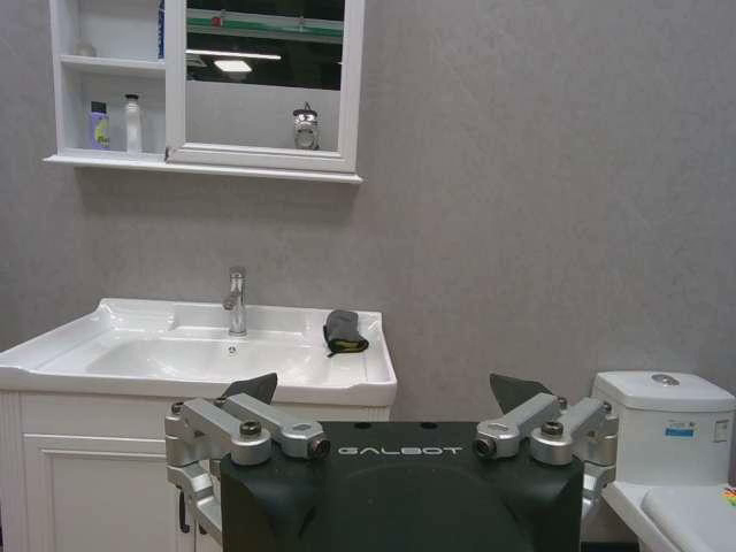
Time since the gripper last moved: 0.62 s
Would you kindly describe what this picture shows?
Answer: The picture shows a bathroom scene with a washbasin, a mirrored wall cabinet and part of a toilet, with a robot gripper in the foreground.
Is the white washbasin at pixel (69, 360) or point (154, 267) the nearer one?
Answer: white washbasin at pixel (69, 360)
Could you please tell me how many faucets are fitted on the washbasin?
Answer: There is one faucet on the washbasin.
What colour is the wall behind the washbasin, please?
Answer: The wall is grey.
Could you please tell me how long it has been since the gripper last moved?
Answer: 0.62 seconds.
